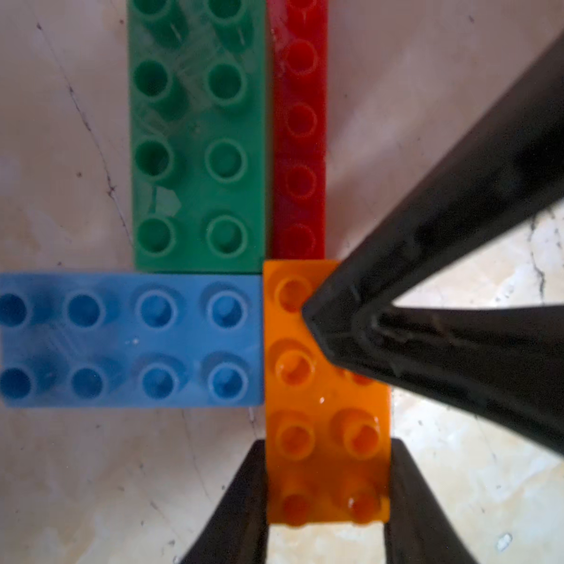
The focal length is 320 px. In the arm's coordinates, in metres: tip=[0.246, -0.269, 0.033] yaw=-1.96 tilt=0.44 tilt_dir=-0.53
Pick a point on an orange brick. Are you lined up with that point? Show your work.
Orange brick: at (325, 406)
Spot straight below the gripper: (325, 458)
Gap right in the picture ≈ 0.000 m
Gap up in the picture ≈ 0.022 m
Picture right, in the arm's axes = (cos(yaw), sin(yaw)) = (cos(-1.96), sin(-1.96)) = (-0.379, -0.925)
Picture up, in the arm's axes = (-sin(yaw), cos(yaw)) = (0.925, -0.379)
Move = gap right × picture right + gap up × picture up = 0.000 × (-0.379, -0.925) + 0.022 × (0.925, -0.379) = (0.020, -0.008) m
Goal = tip + move = (0.246, -0.269) + (0.020, -0.008) = (0.266, -0.277) m
Distance to move = √(0.020² + (-0.008)²) = 0.022 m
Lined up (within 0.02 m)? 0.022 ≥ 0.02, so no
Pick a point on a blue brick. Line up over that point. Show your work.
Blue brick: at (105, 339)
Spot straight below the gripper: (325, 458)
Gap right in the picture ≈ -0.052 m
Gap up in the picture ≈ 0.038 m
Picture right, in the arm's axes = (cos(yaw), sin(yaw)) = (cos(-1.96), sin(-1.96)) = (-0.379, -0.925)
Picture up, in the arm's axes = (-sin(yaw), cos(yaw)) = (0.925, -0.379)
Move = gap right × picture right + gap up × picture up = -0.052 × (-0.379, -0.925) + 0.038 × (0.925, -0.379) = (0.055, 0.034) m
Goal = tip + move = (0.246, -0.269) + (0.055, 0.034) = (0.301, -0.235) m
Distance to move = √(0.055² + 0.034²) = 0.065 m
Lined up already (within 0.02 m)? 0.065 ≥ 0.02, so no
